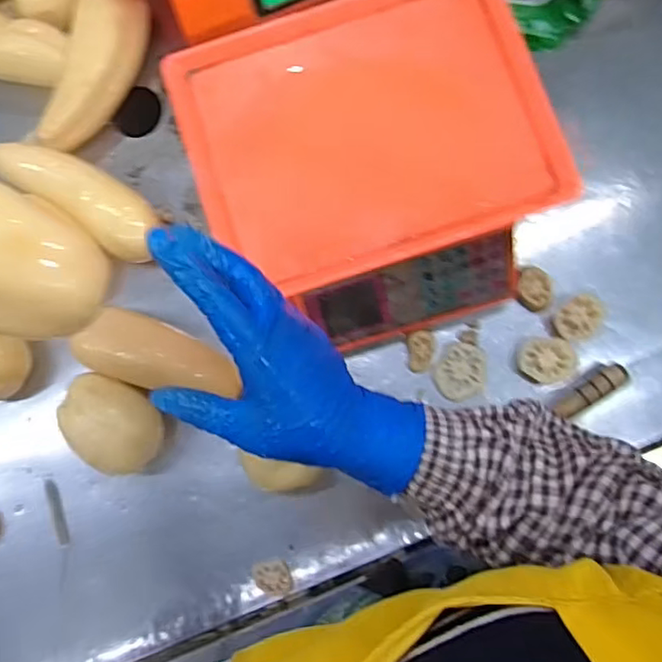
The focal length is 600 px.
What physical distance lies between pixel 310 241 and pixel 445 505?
9.83 inches

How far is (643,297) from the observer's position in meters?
0.595

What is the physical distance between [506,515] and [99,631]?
434mm

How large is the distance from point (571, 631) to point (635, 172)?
51.8 cm

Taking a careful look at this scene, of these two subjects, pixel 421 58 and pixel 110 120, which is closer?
pixel 421 58

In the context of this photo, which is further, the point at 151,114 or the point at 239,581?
the point at 151,114

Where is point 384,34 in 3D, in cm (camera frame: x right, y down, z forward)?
(4.6, -25.9, 52.4)

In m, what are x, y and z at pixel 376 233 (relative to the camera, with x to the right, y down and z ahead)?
(0.039, -0.083, 0.511)

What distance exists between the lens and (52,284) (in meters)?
0.310

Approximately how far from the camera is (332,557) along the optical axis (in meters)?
0.566

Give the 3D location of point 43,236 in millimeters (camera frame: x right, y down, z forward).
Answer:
(-146, -48, 304)

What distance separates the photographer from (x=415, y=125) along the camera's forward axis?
1.695 feet

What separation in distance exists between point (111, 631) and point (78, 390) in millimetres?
233

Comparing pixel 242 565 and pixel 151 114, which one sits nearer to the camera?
pixel 242 565

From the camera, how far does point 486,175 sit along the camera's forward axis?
19.76 inches

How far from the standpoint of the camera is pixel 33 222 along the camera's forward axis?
0.301 meters

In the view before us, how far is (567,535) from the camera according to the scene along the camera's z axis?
0.343 m

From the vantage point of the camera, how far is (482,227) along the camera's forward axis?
19.36 inches

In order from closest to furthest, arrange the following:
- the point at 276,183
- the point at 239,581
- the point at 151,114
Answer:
the point at 276,183 → the point at 239,581 → the point at 151,114

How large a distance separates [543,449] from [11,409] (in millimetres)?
511

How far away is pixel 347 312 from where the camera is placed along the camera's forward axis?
54.7cm

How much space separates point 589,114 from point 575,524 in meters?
0.482

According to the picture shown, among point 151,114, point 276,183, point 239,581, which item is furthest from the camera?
point 151,114
